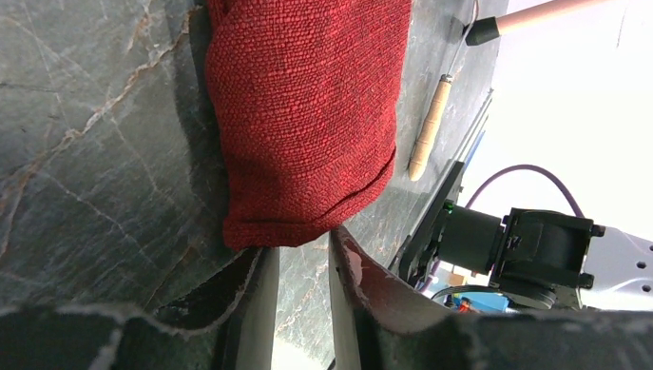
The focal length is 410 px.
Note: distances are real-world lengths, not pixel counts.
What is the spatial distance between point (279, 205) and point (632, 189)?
701 mm

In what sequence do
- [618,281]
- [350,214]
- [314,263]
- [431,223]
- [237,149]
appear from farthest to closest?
[431,223] > [618,281] > [314,263] > [350,214] > [237,149]

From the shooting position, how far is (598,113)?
1.968 ft

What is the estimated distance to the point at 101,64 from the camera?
0.076m

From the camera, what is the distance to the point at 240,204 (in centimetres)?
11.5

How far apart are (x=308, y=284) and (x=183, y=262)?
95mm

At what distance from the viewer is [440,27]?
283 millimetres

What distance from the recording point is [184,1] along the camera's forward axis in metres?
0.089

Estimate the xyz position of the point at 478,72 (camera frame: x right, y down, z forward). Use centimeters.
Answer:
(17.2, -12.8, 47.3)

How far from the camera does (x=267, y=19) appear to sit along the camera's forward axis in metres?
0.087

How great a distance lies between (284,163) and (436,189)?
1.205 ft

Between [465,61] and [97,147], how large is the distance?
1.210 feet

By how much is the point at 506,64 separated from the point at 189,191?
62.0 centimetres

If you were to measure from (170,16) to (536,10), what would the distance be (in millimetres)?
319

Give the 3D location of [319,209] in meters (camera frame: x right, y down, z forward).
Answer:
(-0.002, 0.007, 0.117)

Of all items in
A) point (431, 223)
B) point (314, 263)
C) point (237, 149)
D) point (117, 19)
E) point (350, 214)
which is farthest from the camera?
point (431, 223)

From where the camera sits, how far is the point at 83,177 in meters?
0.079

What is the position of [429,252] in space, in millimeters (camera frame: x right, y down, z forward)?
(101, 67, 413)

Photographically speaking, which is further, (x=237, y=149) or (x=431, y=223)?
(x=431, y=223)

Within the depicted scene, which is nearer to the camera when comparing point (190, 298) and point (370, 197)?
point (190, 298)

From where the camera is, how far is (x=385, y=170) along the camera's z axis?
0.479ft

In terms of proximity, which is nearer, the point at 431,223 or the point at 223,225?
the point at 223,225

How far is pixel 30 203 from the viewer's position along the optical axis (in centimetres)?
7.2
